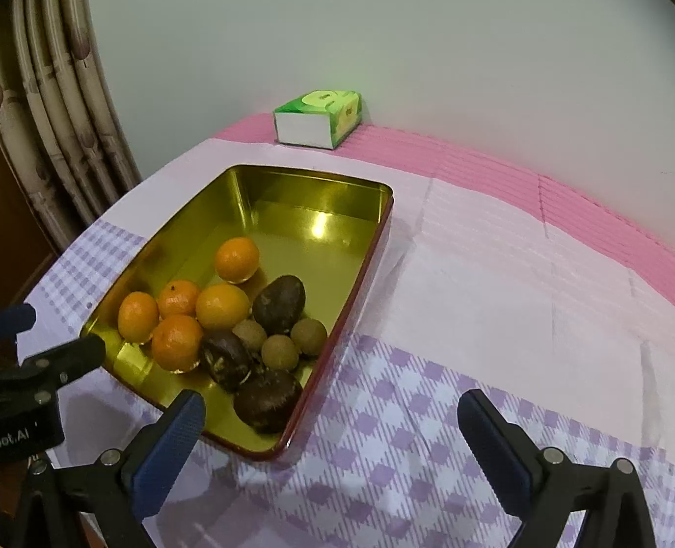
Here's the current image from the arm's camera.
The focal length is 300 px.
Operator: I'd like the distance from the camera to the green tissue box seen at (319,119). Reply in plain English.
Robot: I'd say 38.6 cm.
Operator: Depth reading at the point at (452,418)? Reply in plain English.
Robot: 16.7 cm, roughly.
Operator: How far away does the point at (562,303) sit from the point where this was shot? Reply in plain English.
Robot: I'd say 22.8 cm.
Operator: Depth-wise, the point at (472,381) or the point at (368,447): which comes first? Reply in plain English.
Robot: the point at (368,447)
